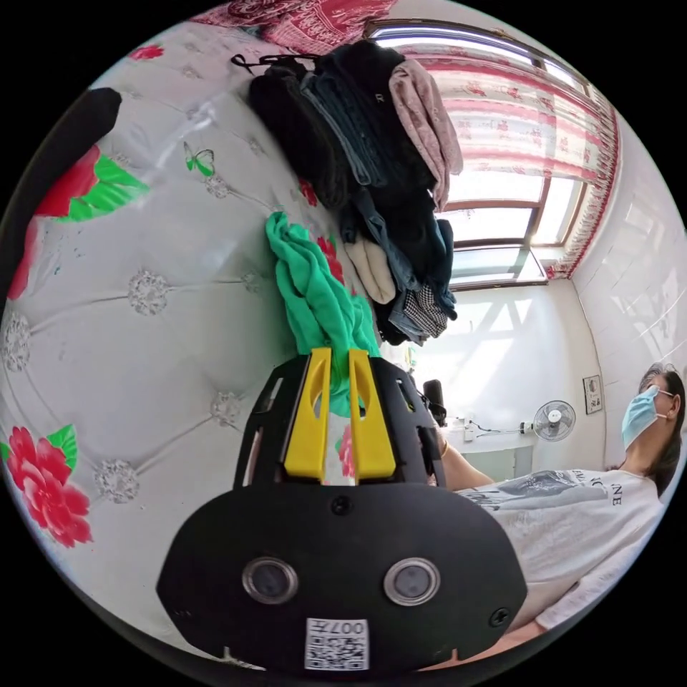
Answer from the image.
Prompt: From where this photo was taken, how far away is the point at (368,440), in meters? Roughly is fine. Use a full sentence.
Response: The point at (368,440) is at a depth of 0.07 m.

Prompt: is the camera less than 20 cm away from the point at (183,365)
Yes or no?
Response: Yes

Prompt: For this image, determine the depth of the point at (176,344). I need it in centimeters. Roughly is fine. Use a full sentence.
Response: The distance from the camera to the point at (176,344) is 13 cm.

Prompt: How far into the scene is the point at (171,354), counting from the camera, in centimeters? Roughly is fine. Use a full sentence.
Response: In this image, the depth of the point at (171,354) is roughly 13 cm.

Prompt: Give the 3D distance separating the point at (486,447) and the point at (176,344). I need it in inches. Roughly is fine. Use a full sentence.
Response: The distance from the point at (486,447) to the point at (176,344) is 102 in.

